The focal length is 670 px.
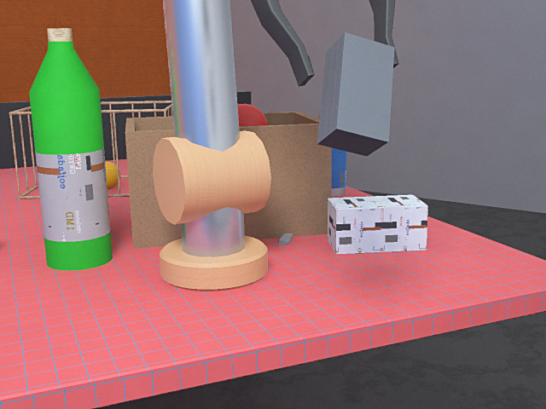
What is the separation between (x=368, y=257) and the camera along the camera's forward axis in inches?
36.10

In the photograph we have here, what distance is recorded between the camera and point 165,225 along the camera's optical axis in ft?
3.216

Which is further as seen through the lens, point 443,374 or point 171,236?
point 443,374

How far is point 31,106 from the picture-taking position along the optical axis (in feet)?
2.805

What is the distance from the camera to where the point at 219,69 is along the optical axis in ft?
2.574

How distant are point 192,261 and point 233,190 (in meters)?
0.098

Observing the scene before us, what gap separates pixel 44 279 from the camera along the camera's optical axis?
856 mm

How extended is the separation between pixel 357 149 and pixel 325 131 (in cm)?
3.4

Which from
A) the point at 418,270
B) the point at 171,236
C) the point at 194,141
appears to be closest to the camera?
the point at 194,141

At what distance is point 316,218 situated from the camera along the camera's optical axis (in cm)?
102.5

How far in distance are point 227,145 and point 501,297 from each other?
36.4 centimetres

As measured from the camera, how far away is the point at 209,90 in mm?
782

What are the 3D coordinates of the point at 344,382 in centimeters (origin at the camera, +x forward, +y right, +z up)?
(188.0, 20.0, -49.9)

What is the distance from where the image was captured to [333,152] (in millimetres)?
1270

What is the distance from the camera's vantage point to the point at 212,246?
2.674 ft

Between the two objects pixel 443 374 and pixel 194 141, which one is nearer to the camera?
pixel 194 141

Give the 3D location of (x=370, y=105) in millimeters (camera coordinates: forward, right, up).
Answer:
(539, 79, 80)

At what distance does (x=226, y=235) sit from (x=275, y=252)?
0.481 ft

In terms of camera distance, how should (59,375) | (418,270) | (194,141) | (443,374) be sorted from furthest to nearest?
1. (443,374)
2. (418,270)
3. (194,141)
4. (59,375)

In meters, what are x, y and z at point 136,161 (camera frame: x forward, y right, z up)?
(0.951, -0.194, 0.061)

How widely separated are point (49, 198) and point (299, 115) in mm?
452

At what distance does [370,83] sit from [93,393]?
36.3 cm

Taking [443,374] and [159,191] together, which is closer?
[159,191]
